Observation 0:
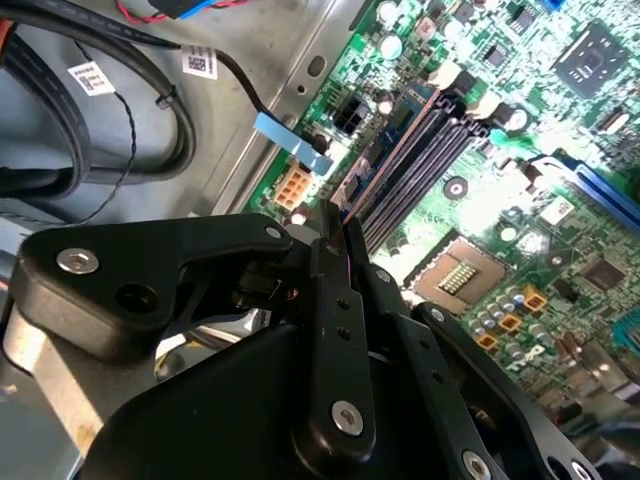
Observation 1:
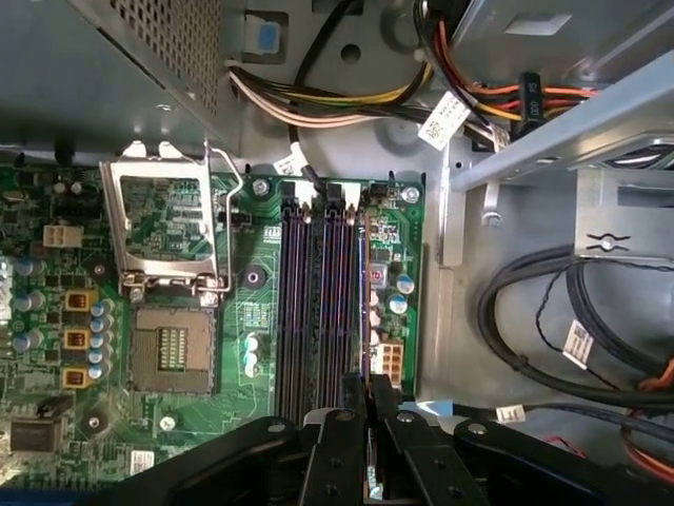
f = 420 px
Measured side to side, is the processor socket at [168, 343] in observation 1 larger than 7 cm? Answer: No.
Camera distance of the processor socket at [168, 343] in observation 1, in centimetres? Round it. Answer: 20
